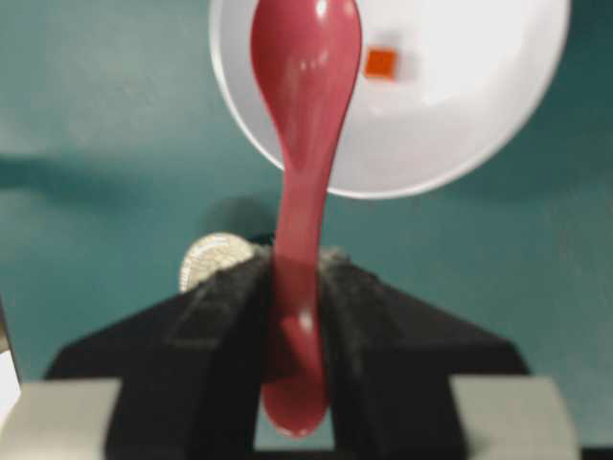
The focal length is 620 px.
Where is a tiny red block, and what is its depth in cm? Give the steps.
Pixel: (380, 64)
Edges: (379, 78), (383, 47)
Size in the image = √((383 - 379)² + (78 - 47)²) = 31 px
Real size ≈ 1.5 cm
Distance from the camera = focal length × real size / size in the image = 620 × 1.5 / 31 = 30.0 cm
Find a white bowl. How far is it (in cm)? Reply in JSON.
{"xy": [460, 106], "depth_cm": 28.7}
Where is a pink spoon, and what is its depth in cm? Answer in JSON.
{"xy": [306, 144], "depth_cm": 16.2}
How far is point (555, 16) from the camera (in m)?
0.24
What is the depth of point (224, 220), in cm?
37.9
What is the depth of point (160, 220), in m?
0.40
